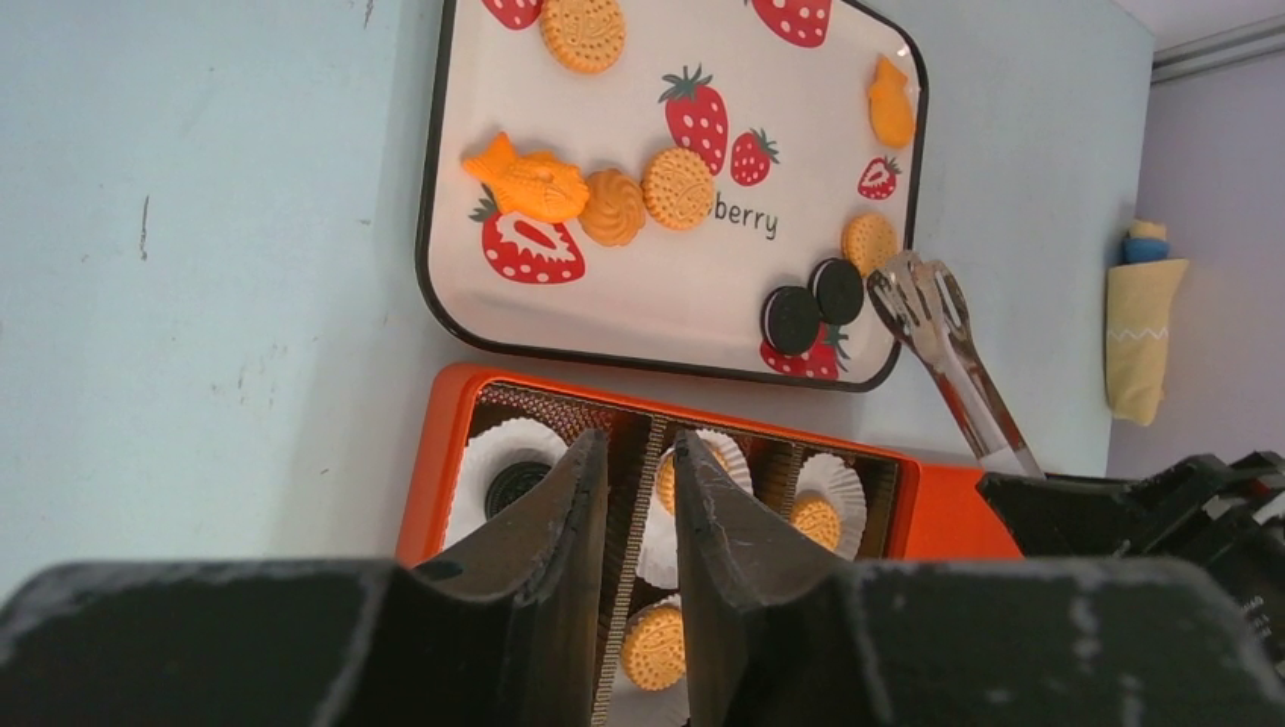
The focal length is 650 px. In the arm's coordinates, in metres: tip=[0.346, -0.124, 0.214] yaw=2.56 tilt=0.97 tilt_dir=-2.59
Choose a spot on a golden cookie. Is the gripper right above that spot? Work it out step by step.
Golden cookie: at (869, 243)
Where the gripper would land: (445, 395)
Gap right in the image ≈ 0.305 m
Gap up in the image ≈ 0.094 m
Image right, in the arm's axes = (cos(yaw), sin(yaw)) = (cos(2.56), sin(2.56)) = (-0.836, 0.549)
Image up, in the arm's axes = (-sin(yaw), cos(yaw)) = (-0.549, -0.836)
Move = gap right * image right + gap up * image up = 0.305 * (-0.836, 0.549) + 0.094 * (-0.549, -0.836) = (-0.307, 0.089) m
Target = tip + move = (0.346, -0.124) + (-0.307, 0.089) = (0.039, -0.035) m
Distance to move = sqrt((-0.307)^2 + 0.089^2) = 0.320 m
Lined up (within 0.02 m)? 0.320 >= 0.02, so no
